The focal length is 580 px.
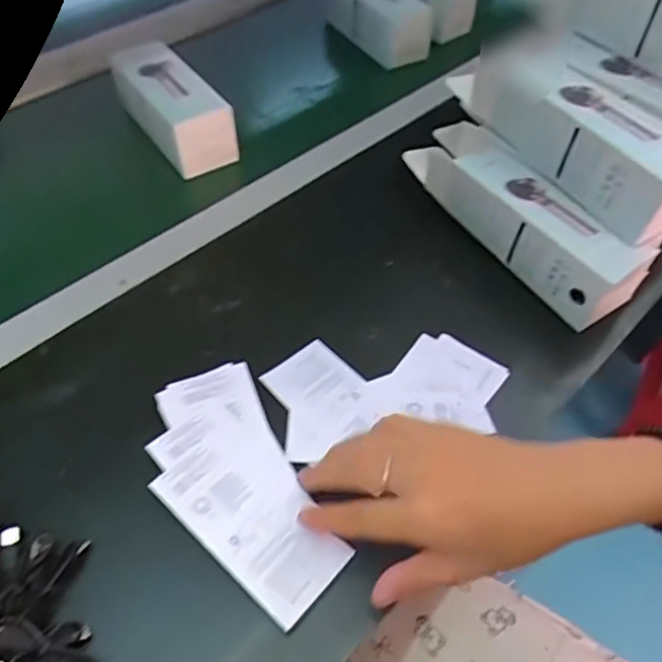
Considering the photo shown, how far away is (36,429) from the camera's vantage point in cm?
39.3

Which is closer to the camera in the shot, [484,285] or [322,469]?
[322,469]

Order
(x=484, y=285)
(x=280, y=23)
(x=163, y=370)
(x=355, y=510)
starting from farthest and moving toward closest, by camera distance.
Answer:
(x=280, y=23) → (x=484, y=285) → (x=163, y=370) → (x=355, y=510)

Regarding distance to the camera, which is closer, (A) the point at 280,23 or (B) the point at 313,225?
(B) the point at 313,225

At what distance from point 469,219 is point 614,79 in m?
0.151

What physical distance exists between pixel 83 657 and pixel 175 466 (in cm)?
11.0

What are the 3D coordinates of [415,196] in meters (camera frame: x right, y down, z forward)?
(0.077, -0.122, 0.526)

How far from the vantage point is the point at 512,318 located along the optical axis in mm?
470

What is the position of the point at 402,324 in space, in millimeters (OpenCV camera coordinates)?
(61, -6, 496)

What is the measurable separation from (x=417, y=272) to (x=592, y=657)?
1.071 ft

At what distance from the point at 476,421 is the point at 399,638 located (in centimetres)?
19.2

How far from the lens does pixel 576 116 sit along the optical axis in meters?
0.419

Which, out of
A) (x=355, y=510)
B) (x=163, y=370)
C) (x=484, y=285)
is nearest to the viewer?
(x=355, y=510)

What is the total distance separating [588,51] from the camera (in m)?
0.448

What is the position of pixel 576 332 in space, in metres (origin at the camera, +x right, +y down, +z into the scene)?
(0.195, 0.001, 0.460)

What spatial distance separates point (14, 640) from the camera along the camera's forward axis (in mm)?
289

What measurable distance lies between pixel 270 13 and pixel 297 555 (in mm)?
812

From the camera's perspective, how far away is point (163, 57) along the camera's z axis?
1.953 feet

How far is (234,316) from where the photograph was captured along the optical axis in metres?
0.458

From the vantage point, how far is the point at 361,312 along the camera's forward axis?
0.503 meters

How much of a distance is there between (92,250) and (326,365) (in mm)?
323

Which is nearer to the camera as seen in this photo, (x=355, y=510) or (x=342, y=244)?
(x=355, y=510)

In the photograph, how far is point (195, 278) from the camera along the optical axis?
18.46 inches
